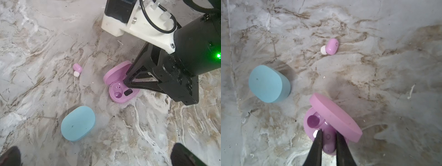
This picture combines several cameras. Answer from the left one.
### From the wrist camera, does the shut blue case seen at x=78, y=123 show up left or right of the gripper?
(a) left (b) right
a

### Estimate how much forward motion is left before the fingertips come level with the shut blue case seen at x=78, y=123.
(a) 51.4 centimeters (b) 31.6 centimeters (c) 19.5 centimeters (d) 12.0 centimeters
d

